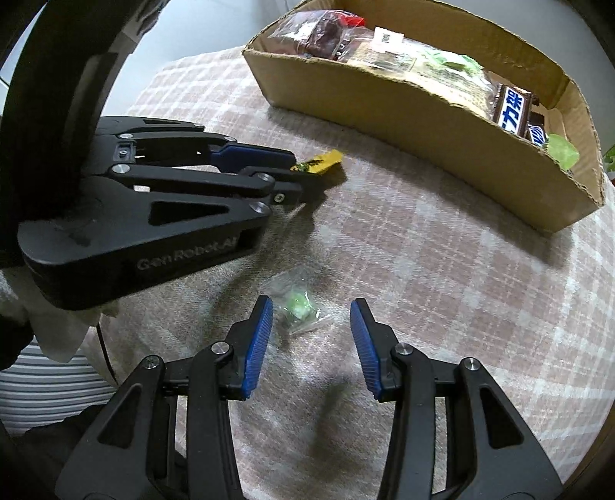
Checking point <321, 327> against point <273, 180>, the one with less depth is point <273, 180>.
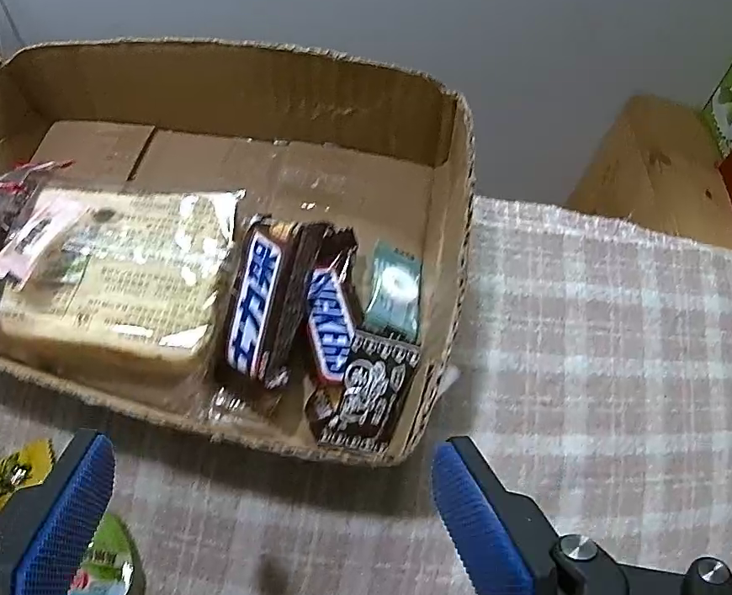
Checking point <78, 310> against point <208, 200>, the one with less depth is point <78, 310>.
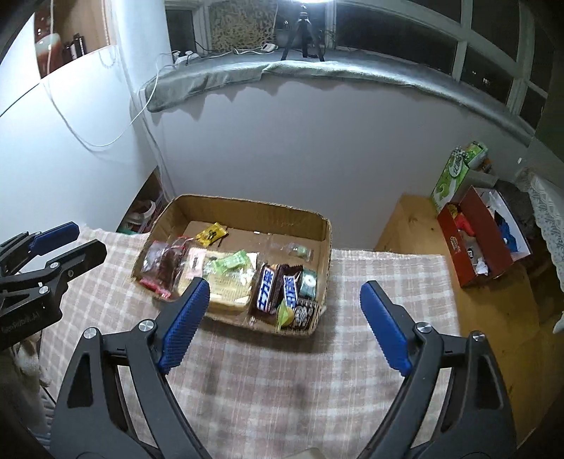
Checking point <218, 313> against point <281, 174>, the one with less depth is point <218, 313>.
